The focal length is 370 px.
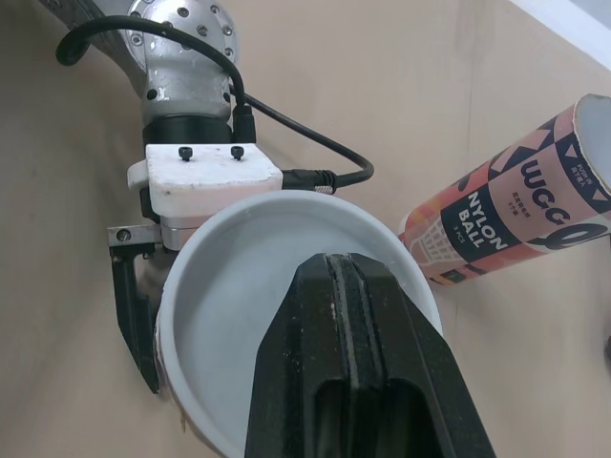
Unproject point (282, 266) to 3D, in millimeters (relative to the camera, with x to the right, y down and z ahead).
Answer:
(-7, 10, 103)

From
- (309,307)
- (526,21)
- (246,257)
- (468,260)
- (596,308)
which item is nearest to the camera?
(309,307)

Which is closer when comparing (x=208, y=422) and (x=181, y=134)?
(x=208, y=422)

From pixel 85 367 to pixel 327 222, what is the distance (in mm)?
167

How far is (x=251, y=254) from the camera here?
99mm

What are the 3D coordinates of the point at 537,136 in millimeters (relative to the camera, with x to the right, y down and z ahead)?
(119, -48, 190)

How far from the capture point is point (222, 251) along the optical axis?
0.093 metres

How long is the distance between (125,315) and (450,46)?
415mm

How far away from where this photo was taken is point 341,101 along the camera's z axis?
1.035 ft

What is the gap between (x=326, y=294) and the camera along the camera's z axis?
0.076 metres

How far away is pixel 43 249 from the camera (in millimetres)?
202

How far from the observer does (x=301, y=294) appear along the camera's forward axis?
7.6 centimetres

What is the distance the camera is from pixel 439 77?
38.1 centimetres

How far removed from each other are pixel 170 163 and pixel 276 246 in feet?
0.240

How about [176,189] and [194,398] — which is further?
[176,189]

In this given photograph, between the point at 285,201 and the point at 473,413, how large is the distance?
64 millimetres

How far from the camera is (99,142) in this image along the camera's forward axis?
0.763 ft

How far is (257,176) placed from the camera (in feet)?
0.493

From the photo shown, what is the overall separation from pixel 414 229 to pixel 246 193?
16.5 cm

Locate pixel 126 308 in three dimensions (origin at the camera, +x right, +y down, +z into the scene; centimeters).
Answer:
(-9.0, 4.0, 18.4)

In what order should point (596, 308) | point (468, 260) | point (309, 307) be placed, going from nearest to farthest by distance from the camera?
point (309, 307)
point (468, 260)
point (596, 308)

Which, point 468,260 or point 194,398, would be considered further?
point 468,260

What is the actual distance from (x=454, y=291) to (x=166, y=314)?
0.859 feet
